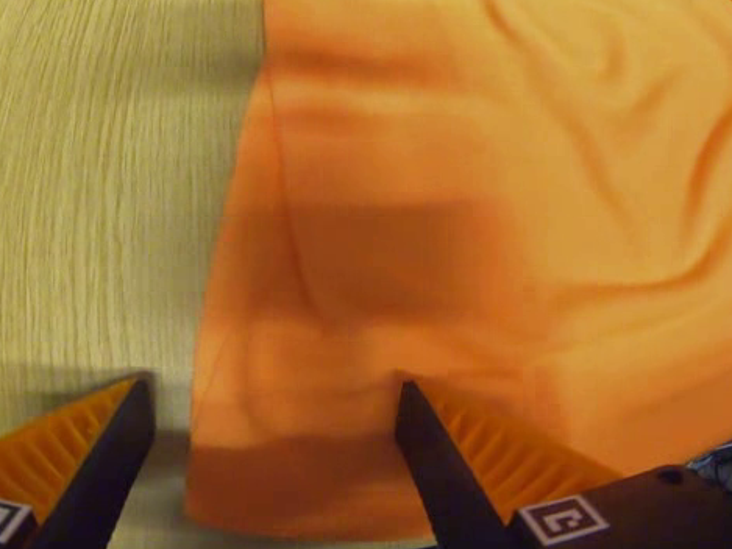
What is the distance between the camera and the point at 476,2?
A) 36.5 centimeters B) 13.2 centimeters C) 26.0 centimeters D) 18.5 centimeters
D)
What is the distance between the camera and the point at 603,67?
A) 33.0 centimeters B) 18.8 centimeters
B)
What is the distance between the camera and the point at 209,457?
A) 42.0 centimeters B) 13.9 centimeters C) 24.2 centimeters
B)
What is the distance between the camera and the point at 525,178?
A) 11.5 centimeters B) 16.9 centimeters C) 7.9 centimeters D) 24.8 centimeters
B)
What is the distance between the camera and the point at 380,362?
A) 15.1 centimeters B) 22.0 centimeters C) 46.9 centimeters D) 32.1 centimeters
A)
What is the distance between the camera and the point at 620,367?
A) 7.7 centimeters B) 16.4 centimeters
B)
